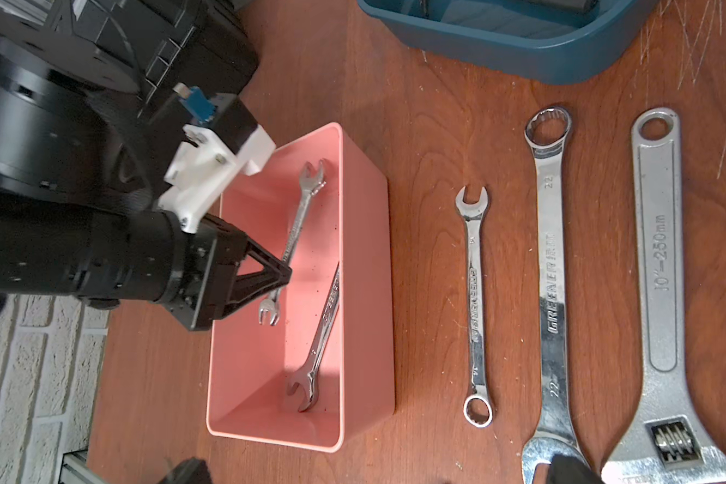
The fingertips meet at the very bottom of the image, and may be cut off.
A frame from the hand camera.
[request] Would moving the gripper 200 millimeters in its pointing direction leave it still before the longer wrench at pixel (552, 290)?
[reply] no
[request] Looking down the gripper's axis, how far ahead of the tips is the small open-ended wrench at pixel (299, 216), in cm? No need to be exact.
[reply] 29 centimeters
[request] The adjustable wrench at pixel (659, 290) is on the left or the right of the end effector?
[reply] right
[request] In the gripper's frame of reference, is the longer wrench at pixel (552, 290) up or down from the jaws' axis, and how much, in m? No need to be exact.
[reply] down 0.04 meters
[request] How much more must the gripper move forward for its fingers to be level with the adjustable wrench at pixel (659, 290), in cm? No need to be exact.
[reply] 14 centimeters
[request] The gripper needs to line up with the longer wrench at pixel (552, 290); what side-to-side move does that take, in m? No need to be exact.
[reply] right 0.12 meters
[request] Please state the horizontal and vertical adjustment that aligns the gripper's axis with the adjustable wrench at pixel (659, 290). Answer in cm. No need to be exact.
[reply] right 17 centimeters / down 2 centimeters
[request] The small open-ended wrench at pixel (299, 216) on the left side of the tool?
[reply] yes
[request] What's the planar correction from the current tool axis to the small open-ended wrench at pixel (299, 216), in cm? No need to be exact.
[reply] left 9 centimeters / down 3 centimeters
